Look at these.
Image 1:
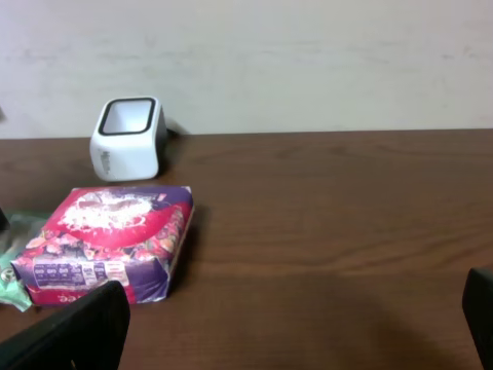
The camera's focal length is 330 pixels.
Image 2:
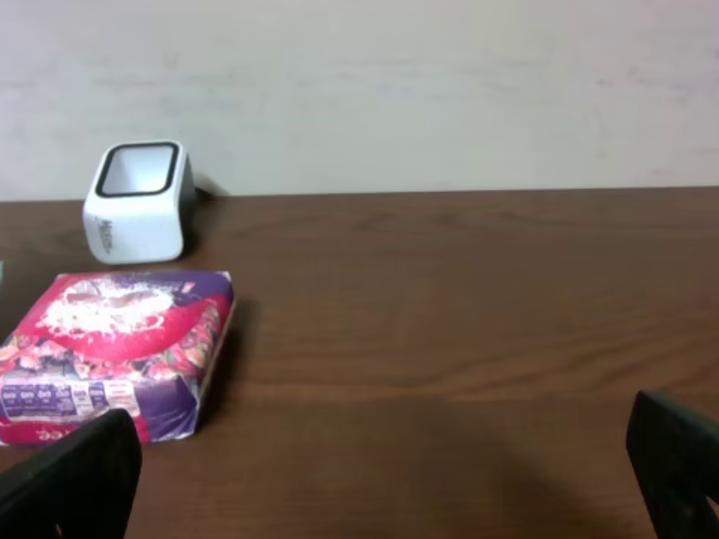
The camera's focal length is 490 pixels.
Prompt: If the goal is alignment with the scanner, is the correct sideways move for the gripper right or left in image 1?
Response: Left.

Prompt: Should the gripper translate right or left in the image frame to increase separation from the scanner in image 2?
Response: Right.

